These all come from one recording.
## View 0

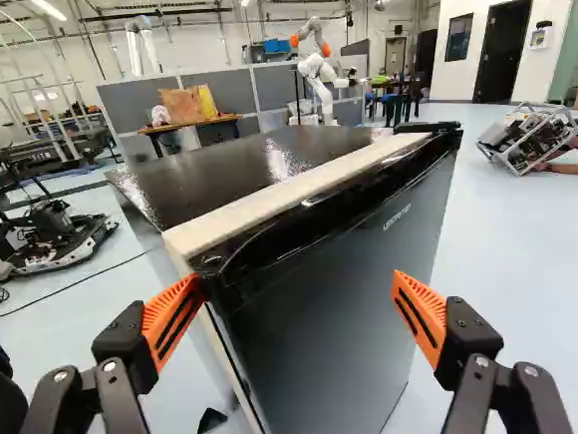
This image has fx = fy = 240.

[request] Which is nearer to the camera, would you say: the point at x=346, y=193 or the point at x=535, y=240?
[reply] The point at x=346, y=193 sits closer.
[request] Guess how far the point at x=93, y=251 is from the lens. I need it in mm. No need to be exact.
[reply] 1761 millimetres.
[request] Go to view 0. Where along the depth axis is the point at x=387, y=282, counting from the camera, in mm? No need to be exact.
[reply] Looks like 329 millimetres.
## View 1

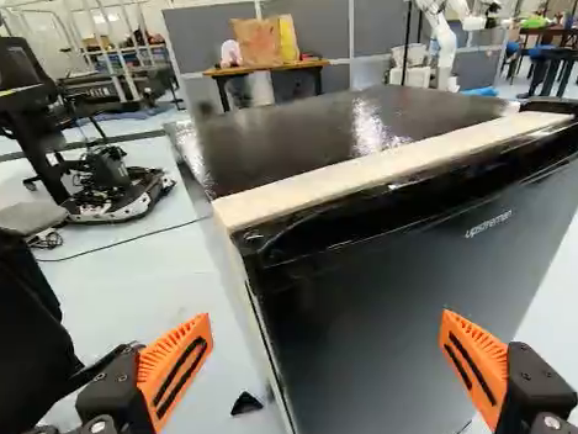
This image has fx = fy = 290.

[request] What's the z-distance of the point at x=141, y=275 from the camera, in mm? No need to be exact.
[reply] 1473 millimetres, roughly.
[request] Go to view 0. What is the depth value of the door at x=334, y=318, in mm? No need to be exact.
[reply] Approximately 249 millimetres.
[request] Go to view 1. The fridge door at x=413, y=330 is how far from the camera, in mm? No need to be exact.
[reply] Maybe 291 millimetres.
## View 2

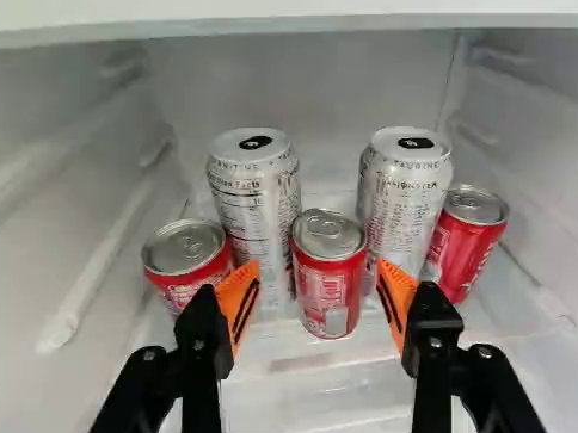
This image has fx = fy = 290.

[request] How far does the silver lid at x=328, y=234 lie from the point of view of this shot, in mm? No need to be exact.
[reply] I'd say 200 millimetres.
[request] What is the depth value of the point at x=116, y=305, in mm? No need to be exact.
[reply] The point at x=116, y=305 sits about 244 millimetres away.
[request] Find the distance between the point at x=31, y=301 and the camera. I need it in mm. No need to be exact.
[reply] Approximately 169 millimetres.
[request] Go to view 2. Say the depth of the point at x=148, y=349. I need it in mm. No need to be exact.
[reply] Depth: 125 millimetres.
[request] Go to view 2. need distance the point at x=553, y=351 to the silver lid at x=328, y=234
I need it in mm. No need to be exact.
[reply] approx 261 millimetres
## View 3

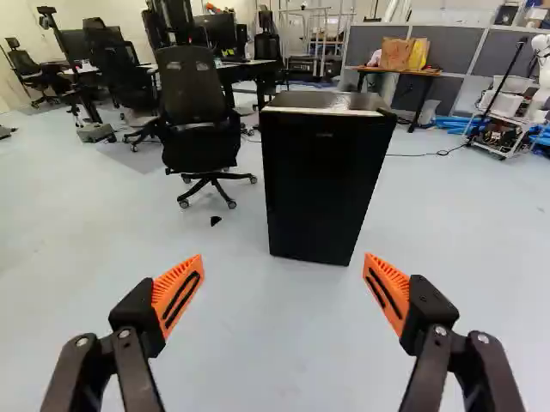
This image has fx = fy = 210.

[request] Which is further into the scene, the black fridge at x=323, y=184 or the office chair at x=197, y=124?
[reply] Looks like the office chair.
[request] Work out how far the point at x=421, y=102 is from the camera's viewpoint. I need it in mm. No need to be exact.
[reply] 2645 millimetres from the camera.
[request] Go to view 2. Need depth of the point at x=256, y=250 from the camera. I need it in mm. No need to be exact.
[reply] It's about 216 millimetres away.
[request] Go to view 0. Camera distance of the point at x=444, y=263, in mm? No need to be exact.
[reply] Maybe 1184 millimetres.
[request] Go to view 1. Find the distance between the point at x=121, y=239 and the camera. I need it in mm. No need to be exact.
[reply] It's roughly 1801 millimetres from the lens.
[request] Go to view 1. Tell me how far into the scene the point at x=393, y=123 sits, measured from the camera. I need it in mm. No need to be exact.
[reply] The camera is 357 millimetres from the point at x=393, y=123.
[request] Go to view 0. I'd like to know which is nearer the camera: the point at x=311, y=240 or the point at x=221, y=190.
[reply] Going with the point at x=311, y=240.
